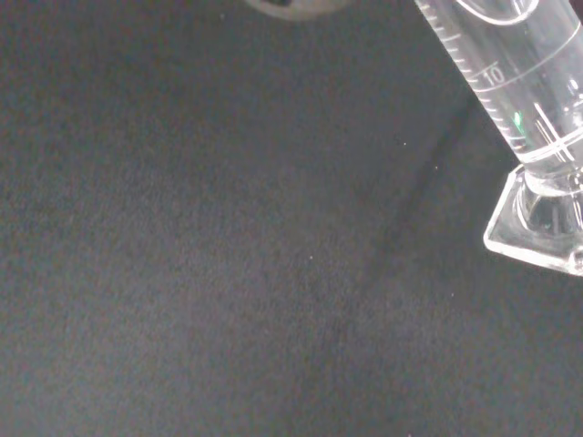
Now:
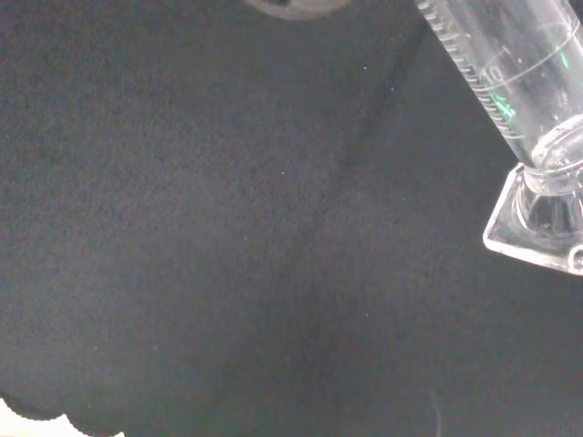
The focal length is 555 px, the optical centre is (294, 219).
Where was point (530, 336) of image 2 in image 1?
out of view
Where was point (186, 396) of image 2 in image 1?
out of view
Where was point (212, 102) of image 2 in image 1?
[236, 176]
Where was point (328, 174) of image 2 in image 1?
[363, 260]
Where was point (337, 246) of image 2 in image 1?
[373, 347]
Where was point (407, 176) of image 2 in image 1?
[456, 267]
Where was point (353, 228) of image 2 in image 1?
[393, 327]
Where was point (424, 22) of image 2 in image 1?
[472, 96]
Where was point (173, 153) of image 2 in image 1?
[191, 230]
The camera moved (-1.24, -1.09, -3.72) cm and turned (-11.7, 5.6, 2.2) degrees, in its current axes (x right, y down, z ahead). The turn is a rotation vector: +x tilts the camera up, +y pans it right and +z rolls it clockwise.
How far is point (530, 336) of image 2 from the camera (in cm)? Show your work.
In image 1: out of view, so can't triangulate
Depth ~ 36.4 cm
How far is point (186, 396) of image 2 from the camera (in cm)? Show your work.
In image 1: out of view, so can't triangulate
Depth ~ 34.8 cm
